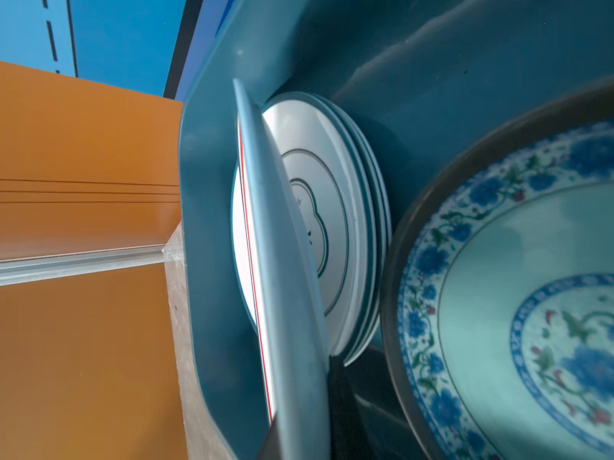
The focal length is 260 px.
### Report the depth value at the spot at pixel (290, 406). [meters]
0.069 meters

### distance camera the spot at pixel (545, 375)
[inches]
3.5 inches

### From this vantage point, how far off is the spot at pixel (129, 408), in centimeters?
65.8 centimeters

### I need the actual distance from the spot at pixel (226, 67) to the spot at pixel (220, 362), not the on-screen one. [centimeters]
22.5 centimeters

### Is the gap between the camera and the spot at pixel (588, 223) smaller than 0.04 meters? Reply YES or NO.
NO

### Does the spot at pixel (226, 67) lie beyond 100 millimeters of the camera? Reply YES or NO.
YES

